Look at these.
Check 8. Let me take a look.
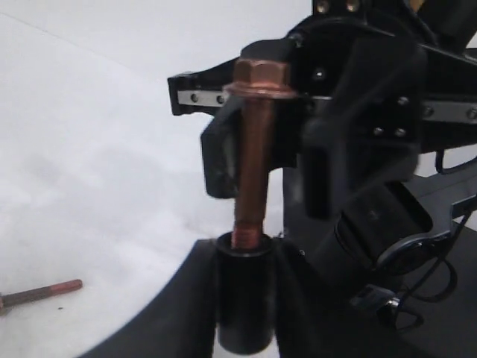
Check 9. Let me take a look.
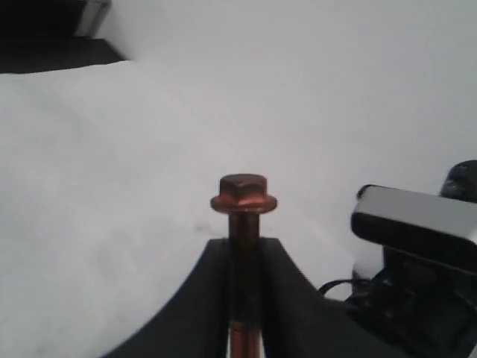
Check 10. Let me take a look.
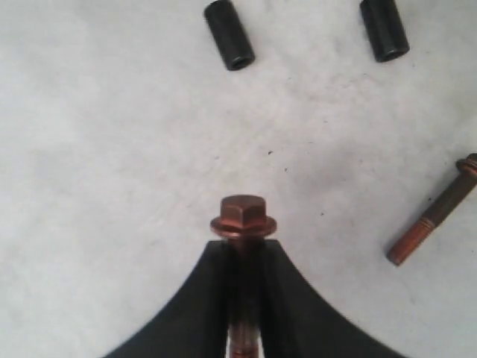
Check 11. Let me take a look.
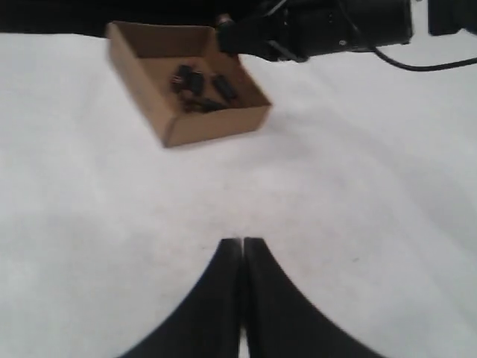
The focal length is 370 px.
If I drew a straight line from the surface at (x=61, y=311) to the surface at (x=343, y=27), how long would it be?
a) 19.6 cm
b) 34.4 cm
b
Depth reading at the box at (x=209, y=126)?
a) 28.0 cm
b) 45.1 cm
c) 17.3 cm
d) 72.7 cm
b
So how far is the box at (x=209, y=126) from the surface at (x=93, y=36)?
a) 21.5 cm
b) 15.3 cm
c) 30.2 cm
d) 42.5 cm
a
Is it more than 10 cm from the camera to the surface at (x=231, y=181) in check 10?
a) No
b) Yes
b
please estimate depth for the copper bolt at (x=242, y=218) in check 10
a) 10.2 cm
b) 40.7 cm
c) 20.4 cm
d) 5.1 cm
a
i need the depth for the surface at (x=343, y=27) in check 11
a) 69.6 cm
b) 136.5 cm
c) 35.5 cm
c
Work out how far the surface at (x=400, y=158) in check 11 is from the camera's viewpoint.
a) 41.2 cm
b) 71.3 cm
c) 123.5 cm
b
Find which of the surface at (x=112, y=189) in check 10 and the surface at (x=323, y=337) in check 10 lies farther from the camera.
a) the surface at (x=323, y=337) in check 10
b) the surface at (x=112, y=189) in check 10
b
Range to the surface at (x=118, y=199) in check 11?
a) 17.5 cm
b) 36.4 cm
b
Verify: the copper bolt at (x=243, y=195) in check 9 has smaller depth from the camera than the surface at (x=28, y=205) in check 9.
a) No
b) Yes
b
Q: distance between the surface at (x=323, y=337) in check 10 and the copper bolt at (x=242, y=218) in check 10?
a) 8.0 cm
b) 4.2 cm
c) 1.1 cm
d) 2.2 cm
b
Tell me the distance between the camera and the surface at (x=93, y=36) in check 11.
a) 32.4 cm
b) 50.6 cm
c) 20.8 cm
b
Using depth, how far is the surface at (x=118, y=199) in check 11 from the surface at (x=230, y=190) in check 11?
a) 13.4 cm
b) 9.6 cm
a
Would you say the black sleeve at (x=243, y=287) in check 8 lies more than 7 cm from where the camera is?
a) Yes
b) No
a
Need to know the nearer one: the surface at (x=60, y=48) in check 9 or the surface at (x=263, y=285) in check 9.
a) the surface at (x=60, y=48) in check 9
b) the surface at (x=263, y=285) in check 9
b
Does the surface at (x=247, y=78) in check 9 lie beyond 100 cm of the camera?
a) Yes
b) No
b
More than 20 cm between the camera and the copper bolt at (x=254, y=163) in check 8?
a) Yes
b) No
b
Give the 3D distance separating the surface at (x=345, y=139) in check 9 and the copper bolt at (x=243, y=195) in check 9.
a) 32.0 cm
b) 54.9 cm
b
